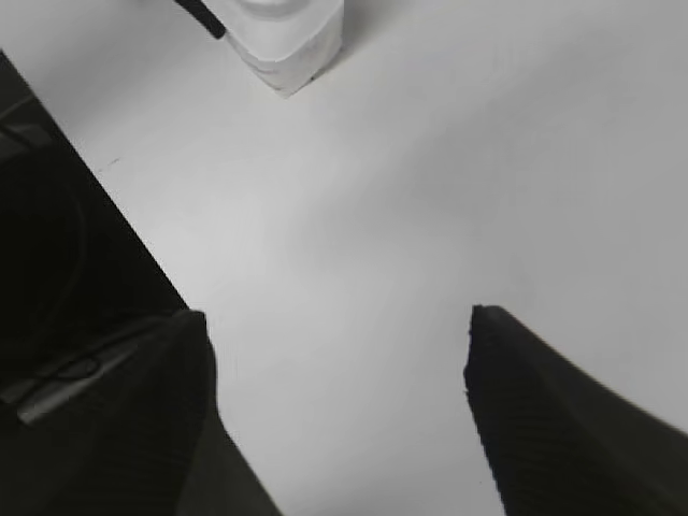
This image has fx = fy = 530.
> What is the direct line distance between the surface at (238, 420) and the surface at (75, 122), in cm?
22.3 cm
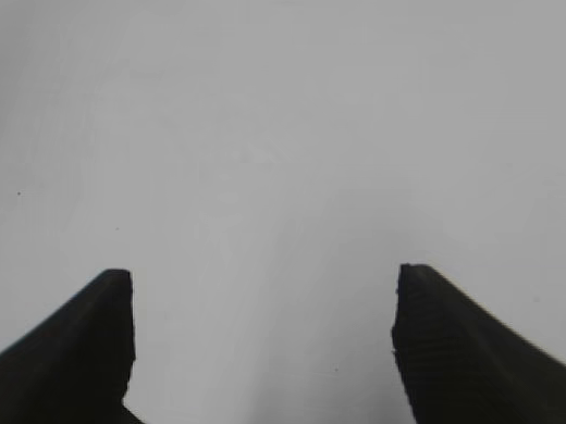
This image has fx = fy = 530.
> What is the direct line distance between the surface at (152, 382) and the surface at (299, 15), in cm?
39.3 cm
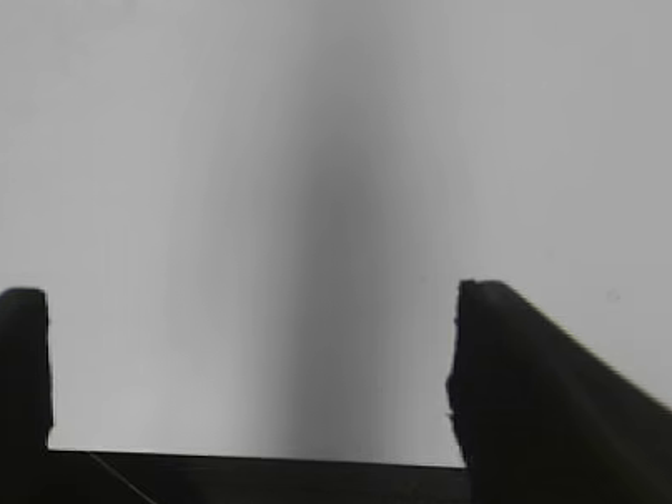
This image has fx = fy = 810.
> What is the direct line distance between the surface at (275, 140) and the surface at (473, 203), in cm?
10.4 cm
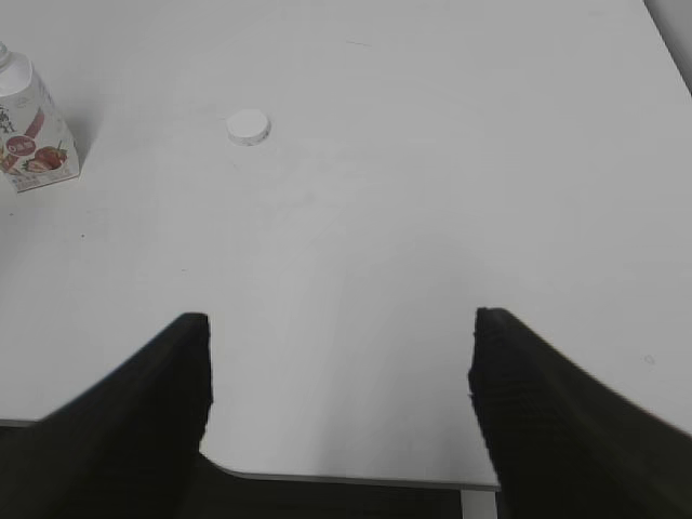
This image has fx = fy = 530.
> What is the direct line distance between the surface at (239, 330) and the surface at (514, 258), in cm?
21.7 cm
